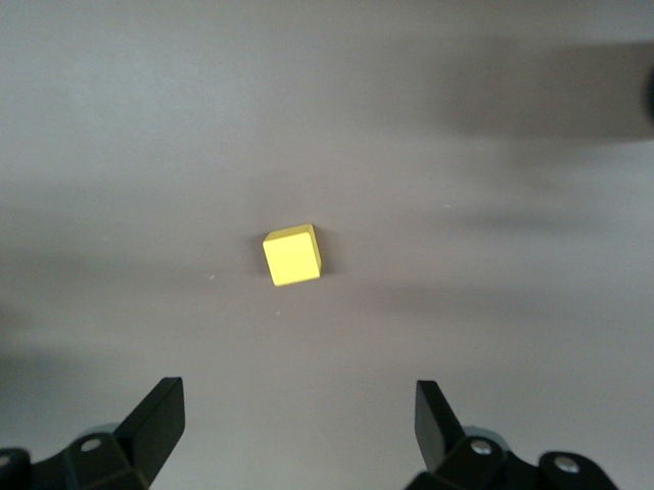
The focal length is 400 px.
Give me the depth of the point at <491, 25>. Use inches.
Roughly 15.5 inches.

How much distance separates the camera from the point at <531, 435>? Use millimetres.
Roughly 512 millimetres from the viewpoint.

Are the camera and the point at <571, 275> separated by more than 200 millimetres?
Yes.

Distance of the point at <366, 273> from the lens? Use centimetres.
Approximately 46.2 centimetres.

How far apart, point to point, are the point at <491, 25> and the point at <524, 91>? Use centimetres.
roughly 7.5 centimetres

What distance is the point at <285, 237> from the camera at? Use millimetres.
It's roughly 408 millimetres from the lens.

